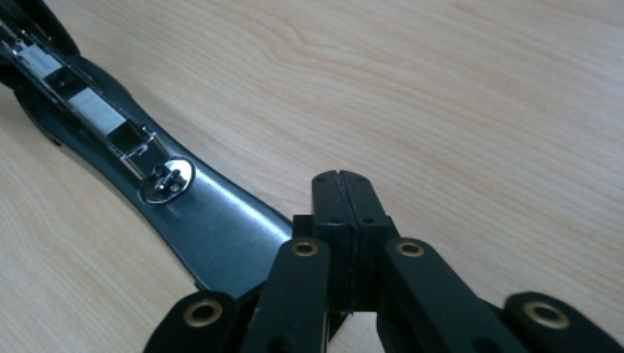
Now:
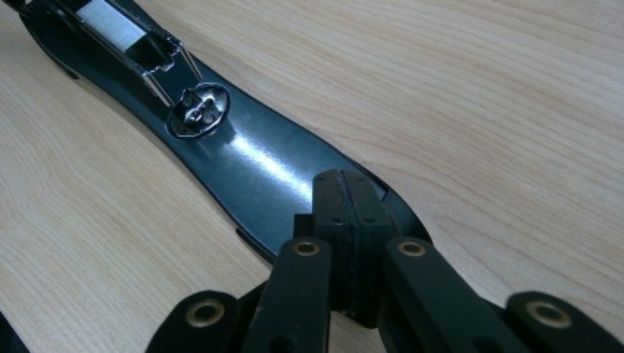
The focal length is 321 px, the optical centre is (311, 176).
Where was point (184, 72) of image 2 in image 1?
[156, 154]
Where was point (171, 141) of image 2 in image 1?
[142, 207]
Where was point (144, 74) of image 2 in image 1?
[123, 158]
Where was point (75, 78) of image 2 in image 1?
[59, 146]
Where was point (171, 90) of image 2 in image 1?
[144, 167]
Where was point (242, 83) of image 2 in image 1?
[206, 153]
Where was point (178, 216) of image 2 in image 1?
[145, 271]
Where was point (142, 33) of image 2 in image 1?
[122, 120]
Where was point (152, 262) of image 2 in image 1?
[119, 312]
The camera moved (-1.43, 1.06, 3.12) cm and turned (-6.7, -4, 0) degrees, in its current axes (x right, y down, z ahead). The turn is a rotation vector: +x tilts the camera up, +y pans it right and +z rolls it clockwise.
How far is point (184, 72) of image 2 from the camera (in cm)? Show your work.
Same point in image 1: (156, 154)
Lens distortion: small
Corrected for the turn = (156, 154) rotated by (6.7, 4, 0) degrees = (181, 117)
Parallax in y = 117 − 72 = 45 px
Pixels from centre = 117 − 176 = -59 px
Depth = (focal length × move down − pixels from centre × move ahead) ÷ parallax = (321 × 1.06 − (-59) × 3.12) ÷ 45 = (340.26 − (-184.08)) ÷ 45 = 524.34 ÷ 45 = 11.7 cm
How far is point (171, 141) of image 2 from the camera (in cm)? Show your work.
Same point in image 1: (142, 207)
Lens distortion: small
Corrected for the turn = (142, 207) rotated by (6.7, 4, 0) degrees = (170, 169)
Parallax in y = 169 − 141 = 28 px
Pixels from centre = 169 − 176 = -7 px
Depth = (focal length × move down − pixels from centre × move ahead) ÷ parallax = (321 × 1.06 − (-7) × 3.12) ÷ 28 = (340.26 − (-21.84)) ÷ 28 = 362.1 ÷ 28 = 12.9 cm
